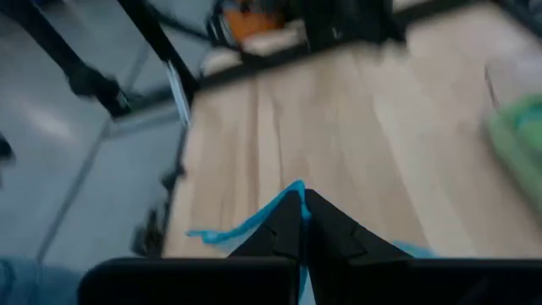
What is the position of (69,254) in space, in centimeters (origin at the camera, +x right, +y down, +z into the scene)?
(-129.1, 64.3, 173.5)

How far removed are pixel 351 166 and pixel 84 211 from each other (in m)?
2.107

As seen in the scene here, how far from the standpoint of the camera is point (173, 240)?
19.39 inches

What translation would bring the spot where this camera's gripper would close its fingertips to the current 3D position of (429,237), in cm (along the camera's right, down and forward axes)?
(19.9, 9.2, 25.0)

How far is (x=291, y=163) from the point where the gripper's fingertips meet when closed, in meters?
0.400

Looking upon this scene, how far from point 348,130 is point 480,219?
0.794 feet

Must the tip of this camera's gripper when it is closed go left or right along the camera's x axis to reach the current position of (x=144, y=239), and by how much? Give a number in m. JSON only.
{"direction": "left", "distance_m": 0.221}

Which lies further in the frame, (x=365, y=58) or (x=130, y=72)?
(x=130, y=72)

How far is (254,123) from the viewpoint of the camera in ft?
1.996

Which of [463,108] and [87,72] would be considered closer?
[463,108]

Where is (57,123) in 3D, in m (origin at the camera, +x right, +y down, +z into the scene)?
(-2.348, -0.340, 2.970)

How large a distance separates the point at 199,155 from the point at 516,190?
21.40 inches

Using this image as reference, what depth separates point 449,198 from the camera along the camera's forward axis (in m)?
0.381

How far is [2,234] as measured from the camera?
6.835 feet

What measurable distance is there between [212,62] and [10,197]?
105.81 inches

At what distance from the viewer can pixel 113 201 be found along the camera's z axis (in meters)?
1.890

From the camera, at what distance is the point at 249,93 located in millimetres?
682

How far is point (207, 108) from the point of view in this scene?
70.5cm

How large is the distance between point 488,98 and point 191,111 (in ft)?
2.067

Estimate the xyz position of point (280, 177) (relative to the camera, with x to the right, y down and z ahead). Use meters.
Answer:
(0.017, 0.042, 0.498)

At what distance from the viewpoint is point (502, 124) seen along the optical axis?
1.273 ft

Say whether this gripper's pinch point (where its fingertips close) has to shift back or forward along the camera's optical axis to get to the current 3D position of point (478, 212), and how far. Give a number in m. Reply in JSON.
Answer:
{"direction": "forward", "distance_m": 0.249}

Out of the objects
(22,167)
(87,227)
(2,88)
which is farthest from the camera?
(2,88)

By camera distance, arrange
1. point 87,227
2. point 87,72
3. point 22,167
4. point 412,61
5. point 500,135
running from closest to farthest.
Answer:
point 500,135
point 412,61
point 87,72
point 87,227
point 22,167

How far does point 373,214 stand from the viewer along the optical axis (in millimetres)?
402

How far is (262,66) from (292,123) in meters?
0.226
